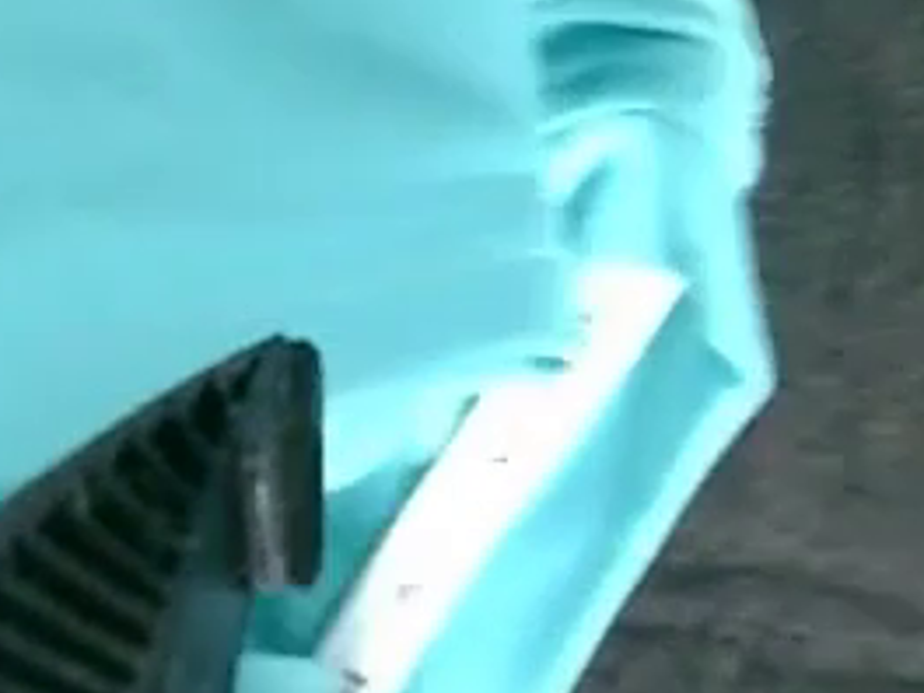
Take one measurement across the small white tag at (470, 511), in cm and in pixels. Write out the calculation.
Actual size ≈ 1.1 cm
Edge pixels: (424, 481), (506, 535)
Size in the image = √((506 − 424)² + (535 − 481)²) = 98 px
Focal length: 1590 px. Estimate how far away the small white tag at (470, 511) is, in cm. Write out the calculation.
Depth = focal length × actual size / size in the image = 1590 × 1.1 / 98 = 17.8 cm
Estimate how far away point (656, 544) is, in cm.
17.4
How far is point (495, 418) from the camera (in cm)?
16.5
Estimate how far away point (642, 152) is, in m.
0.168
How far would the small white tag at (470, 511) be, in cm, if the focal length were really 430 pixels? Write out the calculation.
Depth = focal length × actual size / size in the image = 430 × 1.1 / 98 = 4.8 cm
